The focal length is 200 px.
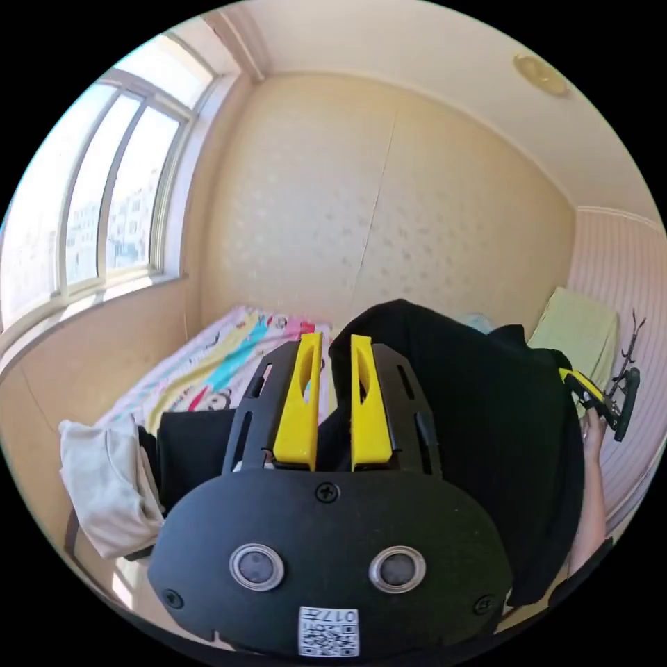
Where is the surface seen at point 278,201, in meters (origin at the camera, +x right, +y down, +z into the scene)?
(-0.480, -1.132, 1.346)

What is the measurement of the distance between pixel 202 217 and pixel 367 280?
1589 millimetres

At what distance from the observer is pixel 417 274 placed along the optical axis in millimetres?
1608

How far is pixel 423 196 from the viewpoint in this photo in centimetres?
130.9

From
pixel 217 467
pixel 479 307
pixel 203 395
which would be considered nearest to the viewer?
pixel 217 467

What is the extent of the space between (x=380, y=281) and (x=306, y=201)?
91.5 cm

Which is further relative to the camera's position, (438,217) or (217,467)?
(438,217)

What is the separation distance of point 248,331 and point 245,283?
0.561m

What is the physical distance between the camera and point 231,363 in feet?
3.323

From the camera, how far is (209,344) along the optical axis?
108.5cm

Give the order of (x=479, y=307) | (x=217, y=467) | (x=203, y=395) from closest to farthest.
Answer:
1. (x=217, y=467)
2. (x=203, y=395)
3. (x=479, y=307)

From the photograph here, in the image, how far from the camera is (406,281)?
64.44 inches

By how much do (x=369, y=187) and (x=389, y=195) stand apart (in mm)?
173

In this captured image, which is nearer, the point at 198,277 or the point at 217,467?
the point at 217,467

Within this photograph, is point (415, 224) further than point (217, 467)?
Yes

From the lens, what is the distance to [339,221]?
143.2cm

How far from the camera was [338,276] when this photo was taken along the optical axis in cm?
162.4

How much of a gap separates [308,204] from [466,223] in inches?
55.53

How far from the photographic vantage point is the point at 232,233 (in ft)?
4.712

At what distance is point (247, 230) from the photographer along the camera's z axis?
1434 millimetres

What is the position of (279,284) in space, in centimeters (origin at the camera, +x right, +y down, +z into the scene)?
(-50.5, -47.4, 164.2)

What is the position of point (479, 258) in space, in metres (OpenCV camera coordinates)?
(1.359, -0.764, 1.498)

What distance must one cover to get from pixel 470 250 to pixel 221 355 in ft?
7.137
